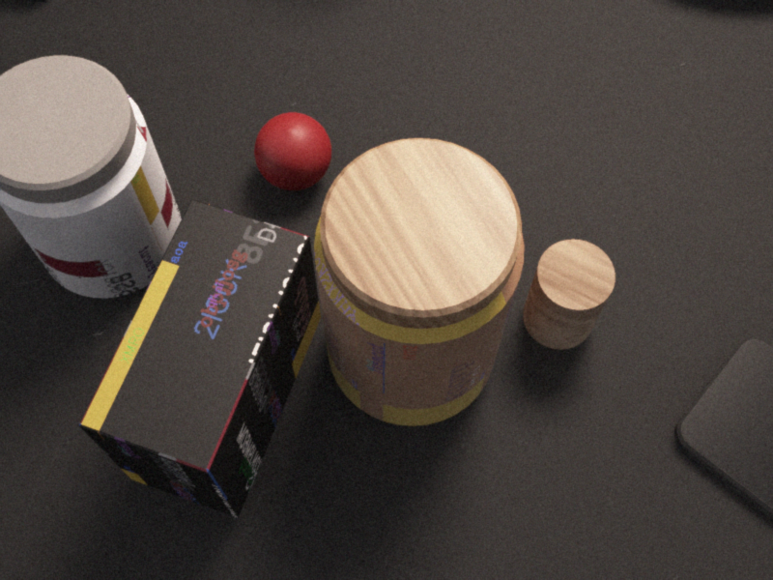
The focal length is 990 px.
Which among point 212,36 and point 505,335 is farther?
point 212,36

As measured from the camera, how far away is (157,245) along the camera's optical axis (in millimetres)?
479

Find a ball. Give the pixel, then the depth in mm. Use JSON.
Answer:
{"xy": [293, 151], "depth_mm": 494}

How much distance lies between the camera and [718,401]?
18.60 inches

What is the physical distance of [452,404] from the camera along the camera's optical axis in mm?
453

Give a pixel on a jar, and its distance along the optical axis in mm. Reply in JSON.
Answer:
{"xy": [83, 176], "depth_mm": 404}

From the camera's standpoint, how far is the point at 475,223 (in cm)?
36.8

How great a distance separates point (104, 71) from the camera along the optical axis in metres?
0.42

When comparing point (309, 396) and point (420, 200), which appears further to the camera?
point (309, 396)

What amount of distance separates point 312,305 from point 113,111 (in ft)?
0.41

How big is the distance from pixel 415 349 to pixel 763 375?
0.20 metres

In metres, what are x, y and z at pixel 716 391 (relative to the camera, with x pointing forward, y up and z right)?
(0.474, -0.049, 0.157)

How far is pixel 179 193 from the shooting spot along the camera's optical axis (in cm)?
52.6

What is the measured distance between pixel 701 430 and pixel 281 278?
212 millimetres

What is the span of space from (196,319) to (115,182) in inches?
2.85

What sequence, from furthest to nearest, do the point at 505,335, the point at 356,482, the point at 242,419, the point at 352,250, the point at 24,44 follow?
the point at 24,44 > the point at 505,335 > the point at 356,482 > the point at 242,419 > the point at 352,250

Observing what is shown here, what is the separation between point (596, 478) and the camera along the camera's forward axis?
465 mm

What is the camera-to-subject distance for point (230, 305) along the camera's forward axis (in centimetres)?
40.3

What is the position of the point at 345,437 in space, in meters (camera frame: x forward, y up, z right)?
(0.473, -0.070, -0.020)
